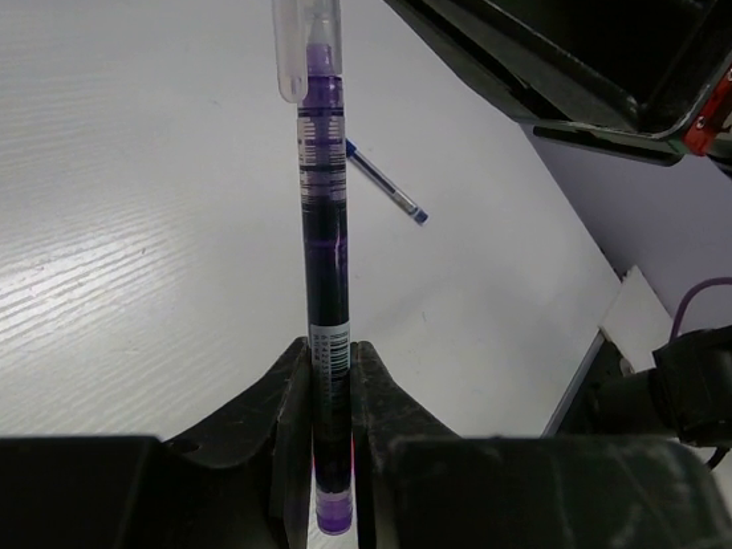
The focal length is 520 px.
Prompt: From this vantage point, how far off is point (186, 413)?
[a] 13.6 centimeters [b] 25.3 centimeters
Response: [b]

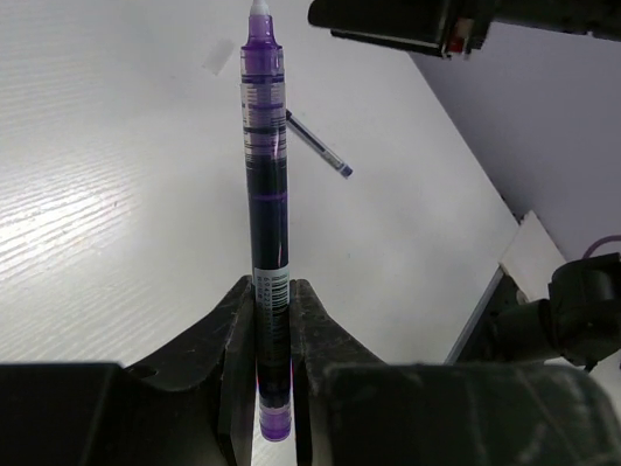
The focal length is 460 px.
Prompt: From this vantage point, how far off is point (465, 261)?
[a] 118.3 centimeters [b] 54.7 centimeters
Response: [b]

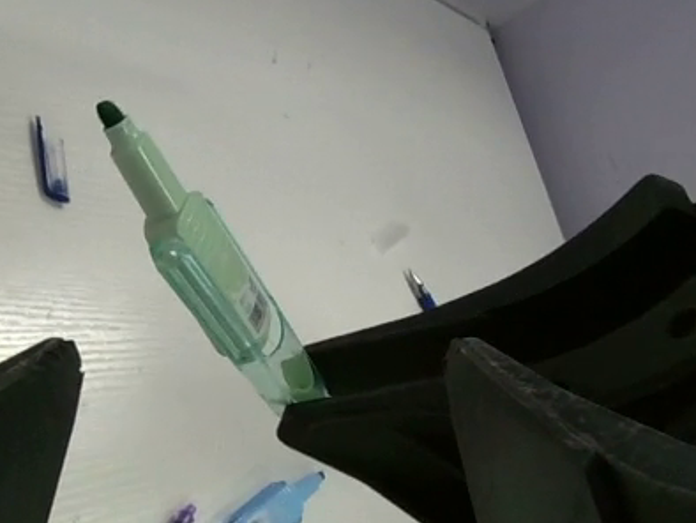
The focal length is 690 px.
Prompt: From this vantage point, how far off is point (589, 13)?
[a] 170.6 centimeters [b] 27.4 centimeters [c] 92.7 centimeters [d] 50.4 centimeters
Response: [c]

